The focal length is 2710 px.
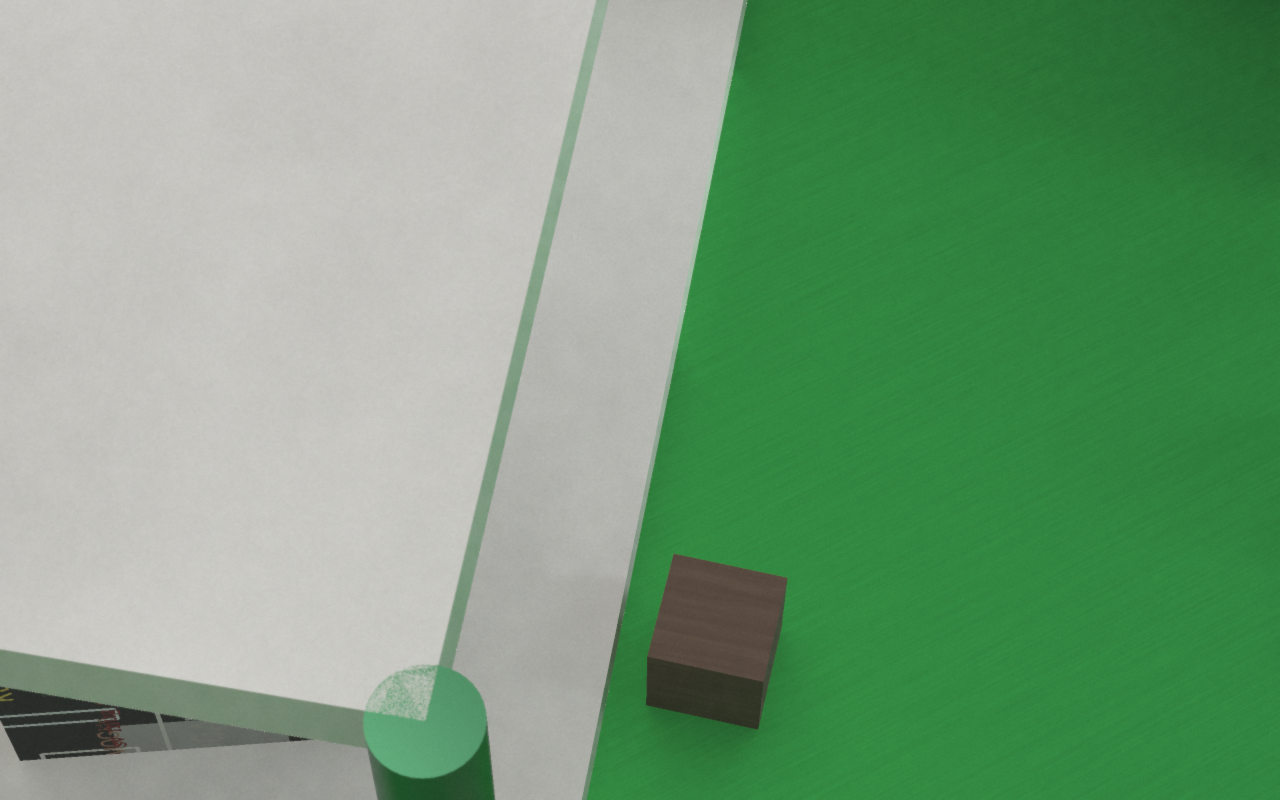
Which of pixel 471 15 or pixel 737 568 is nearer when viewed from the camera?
pixel 471 15

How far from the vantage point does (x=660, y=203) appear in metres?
0.717

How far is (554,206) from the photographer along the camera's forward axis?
1.344 feet

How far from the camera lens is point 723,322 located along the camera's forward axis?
2.341ft

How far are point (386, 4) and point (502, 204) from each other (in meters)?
0.042

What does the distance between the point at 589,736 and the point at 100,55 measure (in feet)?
0.887

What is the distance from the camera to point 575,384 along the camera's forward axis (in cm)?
68.8

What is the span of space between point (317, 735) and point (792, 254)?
1.228 ft

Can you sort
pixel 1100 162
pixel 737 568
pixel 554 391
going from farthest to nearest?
pixel 1100 162, pixel 554 391, pixel 737 568

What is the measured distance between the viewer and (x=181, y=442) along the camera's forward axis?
380 mm

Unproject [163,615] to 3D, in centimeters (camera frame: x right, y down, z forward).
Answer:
(-6.5, 2.9, 36.7)

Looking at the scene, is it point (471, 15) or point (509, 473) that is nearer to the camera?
point (471, 15)

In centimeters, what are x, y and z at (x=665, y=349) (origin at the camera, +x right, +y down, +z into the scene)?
(0.7, -1.3, 69.4)

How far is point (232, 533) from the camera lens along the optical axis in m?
0.373

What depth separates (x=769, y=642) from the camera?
0.636 m

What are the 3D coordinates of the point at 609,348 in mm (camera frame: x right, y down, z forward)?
(-8, -13, 694)

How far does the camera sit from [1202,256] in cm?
72.5

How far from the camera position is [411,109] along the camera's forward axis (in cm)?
41.0

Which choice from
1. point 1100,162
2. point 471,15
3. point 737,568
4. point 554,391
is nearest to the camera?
point 471,15

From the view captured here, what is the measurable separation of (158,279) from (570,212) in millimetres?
327

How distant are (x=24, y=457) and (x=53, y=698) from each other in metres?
0.239

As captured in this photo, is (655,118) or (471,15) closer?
(471,15)

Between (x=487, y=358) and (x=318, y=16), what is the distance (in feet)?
0.223
